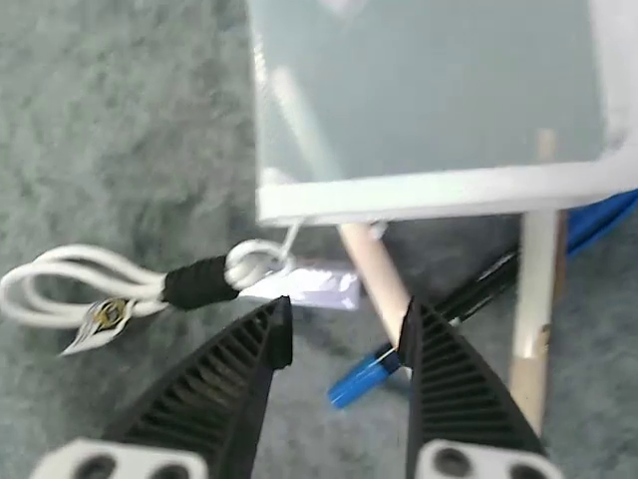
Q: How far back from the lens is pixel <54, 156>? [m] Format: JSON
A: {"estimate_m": 0.219}
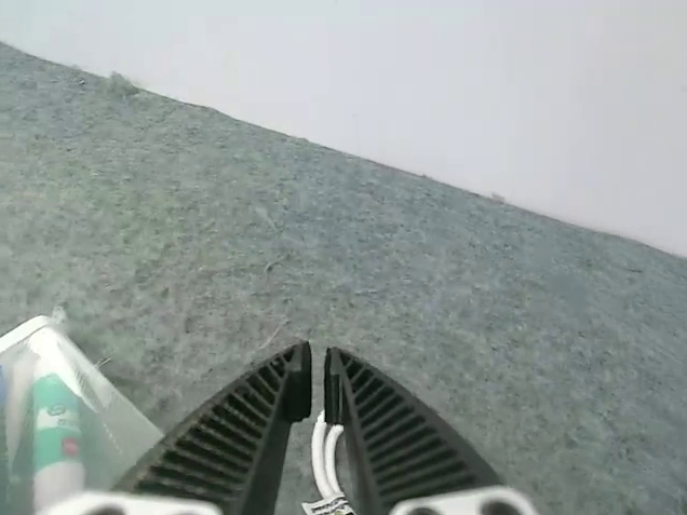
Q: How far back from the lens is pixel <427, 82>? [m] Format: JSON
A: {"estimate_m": 0.402}
